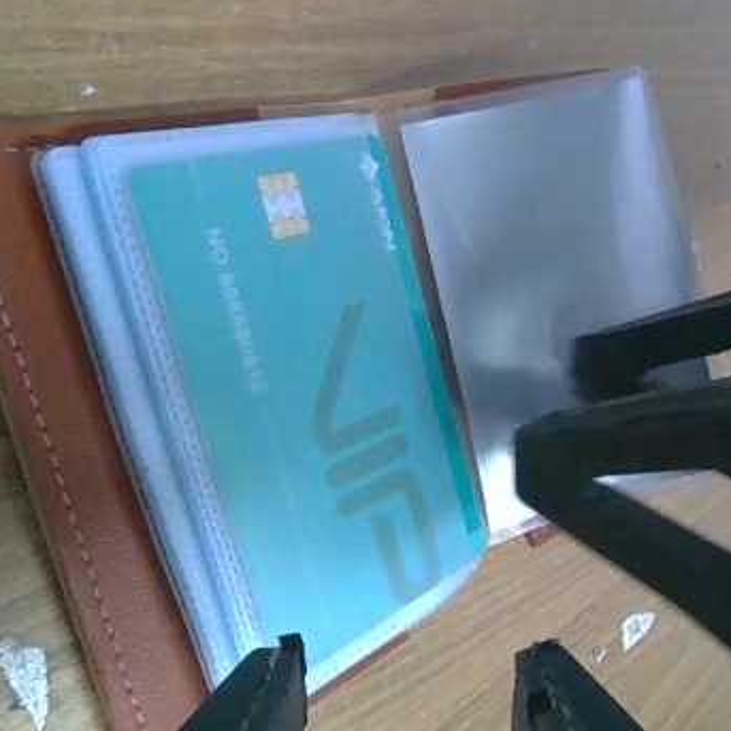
If the teal credit card were picked up and set down at the brown wallet, it would have traveled across the image to the left.
Toward the teal credit card, the brown wallet must move in the image in this vertical direction: up.
